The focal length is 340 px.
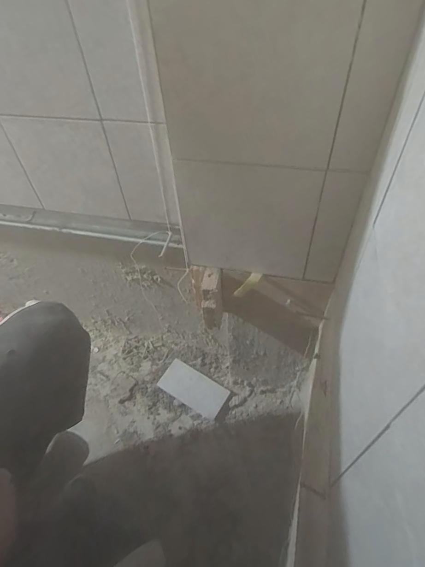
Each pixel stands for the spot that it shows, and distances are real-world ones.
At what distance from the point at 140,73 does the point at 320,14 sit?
0.195m

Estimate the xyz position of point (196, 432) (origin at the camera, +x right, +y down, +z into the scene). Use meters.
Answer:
(-0.031, 0.293, 0.666)

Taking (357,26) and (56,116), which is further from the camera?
(56,116)

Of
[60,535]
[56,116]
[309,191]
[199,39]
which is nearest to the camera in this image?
[199,39]

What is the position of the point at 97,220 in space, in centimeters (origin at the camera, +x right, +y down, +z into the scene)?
(-19.4, -10.6, 57.4)

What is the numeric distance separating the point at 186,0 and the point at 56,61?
19.4 cm

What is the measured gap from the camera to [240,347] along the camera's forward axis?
605 mm

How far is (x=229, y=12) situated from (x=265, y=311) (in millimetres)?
344

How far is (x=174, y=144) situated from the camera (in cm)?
32.0

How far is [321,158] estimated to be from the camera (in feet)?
0.988

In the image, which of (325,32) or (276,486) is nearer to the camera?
(325,32)

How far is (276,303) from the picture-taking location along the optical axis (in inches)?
17.75

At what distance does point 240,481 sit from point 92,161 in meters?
0.574

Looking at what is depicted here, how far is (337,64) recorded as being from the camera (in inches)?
9.71

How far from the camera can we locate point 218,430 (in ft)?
2.188

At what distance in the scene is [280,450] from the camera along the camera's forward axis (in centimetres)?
62.8

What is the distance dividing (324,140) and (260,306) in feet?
0.790

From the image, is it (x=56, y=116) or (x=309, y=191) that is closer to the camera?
(x=309, y=191)

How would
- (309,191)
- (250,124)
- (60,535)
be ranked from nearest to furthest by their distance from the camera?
(250,124)
(309,191)
(60,535)

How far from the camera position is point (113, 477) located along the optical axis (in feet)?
2.067

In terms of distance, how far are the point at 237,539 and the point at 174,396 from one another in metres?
0.271

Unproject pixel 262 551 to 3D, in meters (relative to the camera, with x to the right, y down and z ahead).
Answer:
(0.078, 0.415, 0.527)

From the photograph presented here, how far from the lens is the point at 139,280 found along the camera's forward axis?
644 millimetres
